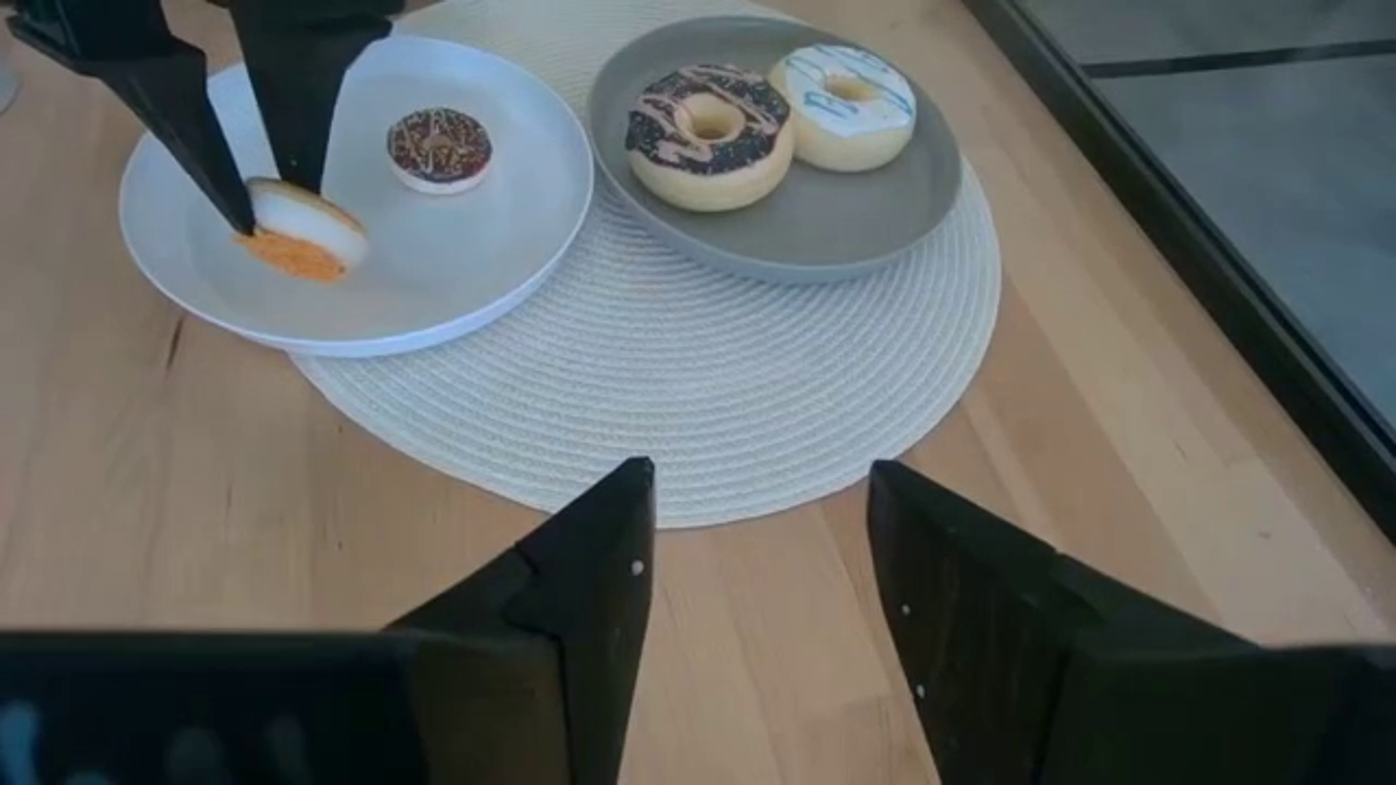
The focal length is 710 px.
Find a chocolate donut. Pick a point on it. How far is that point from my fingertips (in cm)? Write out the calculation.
Where the fingertips would meet: at (764, 509), depth ≈ 10.9 cm
Chocolate donut: at (439, 138), depth ≈ 32.8 cm
Forward = object depth - fingertip depth = 32.8 - 10.9 = 21.9 cm
Right of the fingertips ≈ -12.9 cm
Down from the fingertips ≈ -13.5 cm
Straight-line distance = √(forward² + right² + down²) = √(21.9² + (-12.9)² + (-13.5)²) = 28.8 cm
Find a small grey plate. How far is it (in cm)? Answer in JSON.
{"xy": [832, 227], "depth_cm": 35.0}
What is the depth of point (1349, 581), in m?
0.290
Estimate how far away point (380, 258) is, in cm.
31.2
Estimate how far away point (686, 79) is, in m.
0.350
